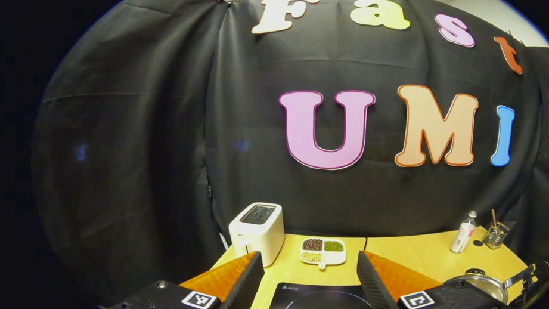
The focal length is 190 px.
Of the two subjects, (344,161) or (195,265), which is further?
(195,265)

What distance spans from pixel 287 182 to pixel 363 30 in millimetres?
719

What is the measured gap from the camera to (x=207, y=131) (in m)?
0.776

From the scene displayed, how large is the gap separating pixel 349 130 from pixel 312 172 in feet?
0.690

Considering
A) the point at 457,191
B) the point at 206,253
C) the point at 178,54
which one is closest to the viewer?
the point at 457,191

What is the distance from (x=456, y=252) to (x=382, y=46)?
0.887 meters

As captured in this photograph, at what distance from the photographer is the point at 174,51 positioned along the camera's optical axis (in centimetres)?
57.5

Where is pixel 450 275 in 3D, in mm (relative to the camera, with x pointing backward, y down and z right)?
(-263, 418, 513)

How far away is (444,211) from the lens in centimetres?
48.2

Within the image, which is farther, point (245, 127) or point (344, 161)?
point (245, 127)

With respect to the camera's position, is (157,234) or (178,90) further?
(178,90)

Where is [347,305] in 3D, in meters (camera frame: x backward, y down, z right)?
(-0.268, 0.374, 0.139)

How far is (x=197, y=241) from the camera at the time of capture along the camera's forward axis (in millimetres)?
741

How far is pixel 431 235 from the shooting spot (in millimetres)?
514

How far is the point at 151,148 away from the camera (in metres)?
0.574

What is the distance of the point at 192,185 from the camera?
75.2 centimetres

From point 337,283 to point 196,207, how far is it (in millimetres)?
645

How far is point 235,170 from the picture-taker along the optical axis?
0.752 m

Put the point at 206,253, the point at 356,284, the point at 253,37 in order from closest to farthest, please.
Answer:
1. the point at 356,284
2. the point at 253,37
3. the point at 206,253

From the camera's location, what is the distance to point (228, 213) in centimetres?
78.3

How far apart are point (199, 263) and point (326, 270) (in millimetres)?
624

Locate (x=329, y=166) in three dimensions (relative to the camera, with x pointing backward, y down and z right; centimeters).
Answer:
(-62.6, 4.6, 18.8)

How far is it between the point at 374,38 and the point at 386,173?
55.9 cm
